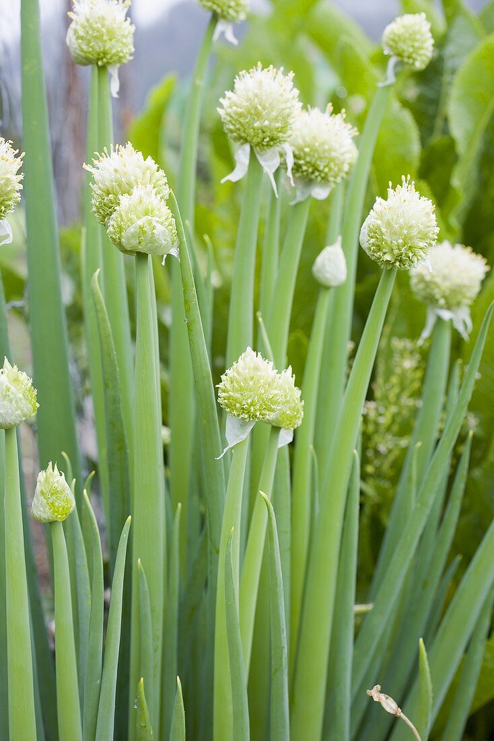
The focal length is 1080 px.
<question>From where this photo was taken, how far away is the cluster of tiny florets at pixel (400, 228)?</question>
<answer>Around 511 mm</answer>
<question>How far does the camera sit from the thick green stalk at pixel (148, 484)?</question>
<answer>Around 556 mm</answer>
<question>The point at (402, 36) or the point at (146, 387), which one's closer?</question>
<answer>The point at (146, 387)</answer>
